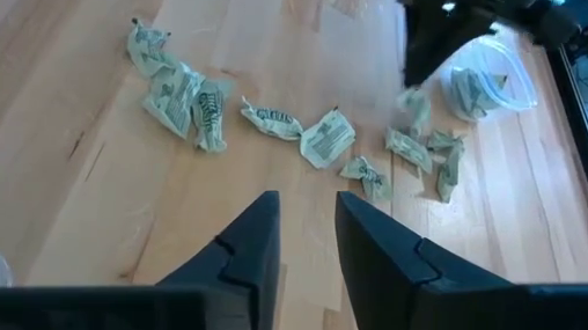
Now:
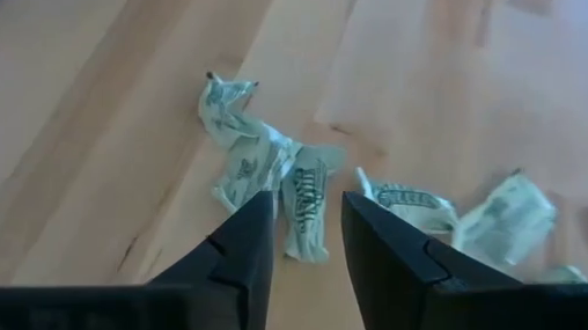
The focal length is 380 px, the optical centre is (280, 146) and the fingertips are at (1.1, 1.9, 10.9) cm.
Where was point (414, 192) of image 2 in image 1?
[278, 112]
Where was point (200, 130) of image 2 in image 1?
[127, 60]
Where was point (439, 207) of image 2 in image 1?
[292, 123]
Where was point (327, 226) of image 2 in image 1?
[223, 128]
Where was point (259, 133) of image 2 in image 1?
[176, 66]
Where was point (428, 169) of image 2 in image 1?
[285, 101]
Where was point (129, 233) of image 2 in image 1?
[77, 127]
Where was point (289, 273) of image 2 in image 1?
[201, 161]
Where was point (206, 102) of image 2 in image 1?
[135, 39]
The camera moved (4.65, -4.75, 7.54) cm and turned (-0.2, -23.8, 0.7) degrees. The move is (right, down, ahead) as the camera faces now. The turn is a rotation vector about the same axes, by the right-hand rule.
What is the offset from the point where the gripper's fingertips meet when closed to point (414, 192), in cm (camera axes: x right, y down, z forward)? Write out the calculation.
Match in image 1: (278, 112)
Lens distortion: small
Without the rotation = (278, 112) rotated by (0.2, 23.8, -0.7) degrees = (445, 107)
Parallax in y = 107 - 192 = -85 px
Pixels from centre = 107 - 146 = -39 px
Depth = (focal length × move down - pixels from centre × move ahead) / parallax = (380 × (-4.75) - (-39) × 7.54) / (-85) = (-1805 - (-294.06)) / (-85) = -1510.94 / (-85) = 17.8 cm
Right of the camera = (x - centre x) × depth / focal length = (414 - 280) × 17.8 / 380 = 6.3 cm
Down from the camera = (y - centre y) × depth / focal length = (192 - 146) × 17.8 / 380 = 2.2 cm
From the fingertips = (right, down, depth) - fingertips = (6.3, 2.2, 17.8) - (1.1, 1.9, 10.9) = (5.2, 0.3, 6.9) cm
Between the fingers? no
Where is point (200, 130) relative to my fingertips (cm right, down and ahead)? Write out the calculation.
Match in image 1: (127, 60)
Lens distortion: small
Without the rotation = (127, 60) rotated by (0.2, 23.8, -0.7) degrees = (291, 66)
Parallax in x = 291 - 200 = 91 px
Pixels from centre = 291 - 280 = 11 px
Depth = (focal length × move right - pixels from centre × move ahead) / parallax = (380 × 4.65 - 11 × 7.54) / 91 = (1767 - 82.94) / 91 = 1684.06 / 91 = 18.5 cm
Right of the camera = (x - centre x) × depth / focal length = (200 - 280) × 18.5 / 380 = -3.9 cm
Down from the camera = (y - centre y) × depth / focal length = (130 - 146) × 18.5 / 380 = -0.8 cm
From the fingertips = (right, down, depth) - fingertips = (-3.9, -0.8, 18.5) - (1.1, 1.9, 10.9) = (-5.0, -2.7, 7.6) cm
Between the fingers? no
